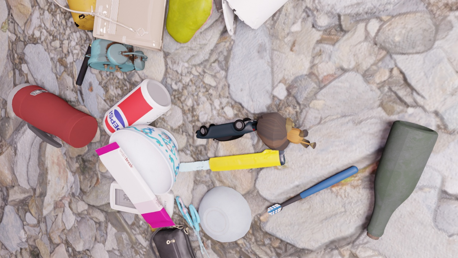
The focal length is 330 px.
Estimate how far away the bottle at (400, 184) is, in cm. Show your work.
Edge pixels: (417, 124), (375, 239)
True span parallel to the image plane: about 17.1 cm
Span in the image = sqrt((417 - 375)^2 + (239 - 124)^2) = 122 px
Distance from the camera = focal length * true span / span in the image = 330 * 17.1 / 122 = 46.3 cm
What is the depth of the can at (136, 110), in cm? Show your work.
Edge pixels: (109, 135), (165, 87)
True span parallel to the image plane: about 14.3 cm
Span in the image = sqrt((165 - 109)^2 + (135 - 87)^2) = 74 px
Distance from the camera = focal length * true span / span in the image = 330 * 14.3 / 74 = 63.8 cm
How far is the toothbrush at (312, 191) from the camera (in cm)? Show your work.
Edge pixels: (267, 212), (357, 168)
True span parallel to the image plane: about 16.3 cm
Span in the image = sqrt((357 - 267)^2 + (212 - 168)^2) = 100 px
Distance from the camera = focal length * true span / span in the image = 330 * 16.3 / 100 = 53.8 cm
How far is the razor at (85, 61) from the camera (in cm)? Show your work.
Edge pixels: (92, 30), (76, 84)
True span parallel to the image plane: about 12.2 cm
Span in the image = sqrt((92 - 76)^2 + (84 - 30)^2) = 56 px
Distance from the camera = focal length * true span / span in the image = 330 * 12.2 / 56 = 71.9 cm
